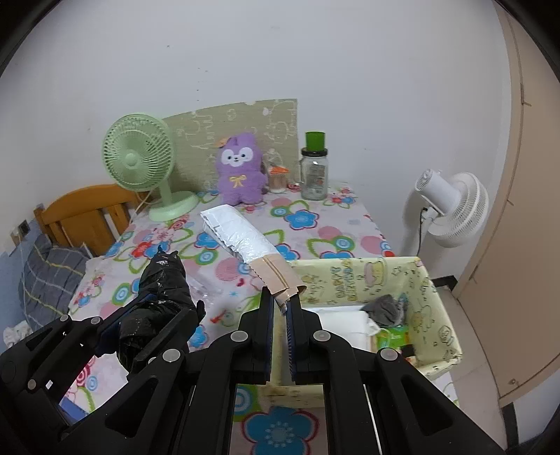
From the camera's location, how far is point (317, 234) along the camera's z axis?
0.46 meters

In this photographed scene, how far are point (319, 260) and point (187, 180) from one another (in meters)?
0.62

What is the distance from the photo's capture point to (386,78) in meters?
0.48

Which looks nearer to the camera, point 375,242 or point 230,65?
point 375,242

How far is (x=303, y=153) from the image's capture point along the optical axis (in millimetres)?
528

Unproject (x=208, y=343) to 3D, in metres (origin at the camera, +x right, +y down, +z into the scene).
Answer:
(-0.099, 0.146, 0.270)

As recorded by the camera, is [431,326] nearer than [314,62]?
Yes

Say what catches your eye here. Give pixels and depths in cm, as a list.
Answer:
- yellow basket (430, 298): 19.6 cm
- silver foil roll (242, 234): 13.1 cm

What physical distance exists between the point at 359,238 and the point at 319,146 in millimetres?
254

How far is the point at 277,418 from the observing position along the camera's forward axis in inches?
7.22

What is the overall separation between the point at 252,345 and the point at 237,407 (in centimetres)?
20.1

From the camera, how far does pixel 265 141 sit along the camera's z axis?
0.62 meters

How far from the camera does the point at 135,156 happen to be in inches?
15.94

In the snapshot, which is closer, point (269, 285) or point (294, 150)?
point (269, 285)

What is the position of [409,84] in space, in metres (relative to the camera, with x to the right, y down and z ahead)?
(0.437, -0.518, 0.477)

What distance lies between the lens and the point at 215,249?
1.454ft

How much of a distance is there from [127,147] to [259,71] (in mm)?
421

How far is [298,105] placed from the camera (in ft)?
1.83
